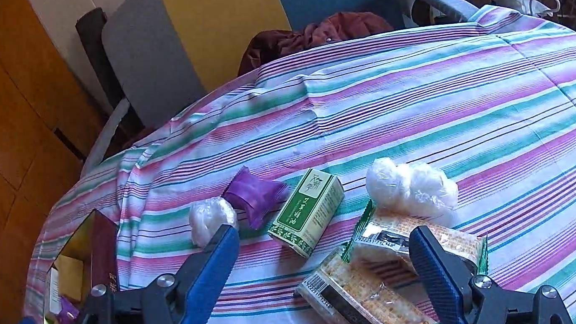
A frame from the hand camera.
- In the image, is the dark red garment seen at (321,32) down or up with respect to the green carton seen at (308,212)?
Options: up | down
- up
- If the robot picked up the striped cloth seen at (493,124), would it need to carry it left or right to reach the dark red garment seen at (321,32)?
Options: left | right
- left
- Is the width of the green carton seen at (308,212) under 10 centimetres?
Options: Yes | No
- Yes
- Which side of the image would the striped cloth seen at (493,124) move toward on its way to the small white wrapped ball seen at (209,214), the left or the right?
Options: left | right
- left
